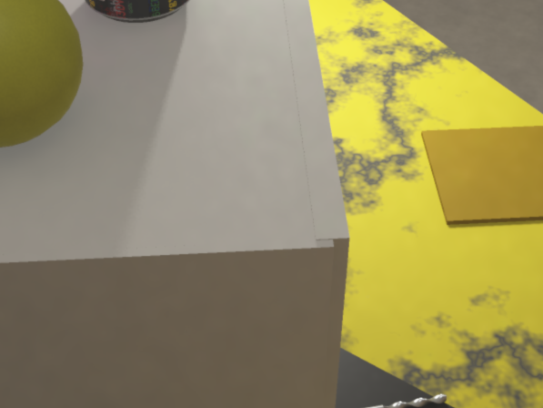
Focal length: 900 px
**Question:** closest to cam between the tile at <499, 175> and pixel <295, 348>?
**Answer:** pixel <295, 348>

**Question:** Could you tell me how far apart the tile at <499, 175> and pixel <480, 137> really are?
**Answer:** 1.9 inches

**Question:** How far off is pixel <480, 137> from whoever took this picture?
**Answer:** 29.3 inches

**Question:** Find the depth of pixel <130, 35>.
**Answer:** 16.1 inches

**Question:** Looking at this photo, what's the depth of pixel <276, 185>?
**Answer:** 13.3 inches

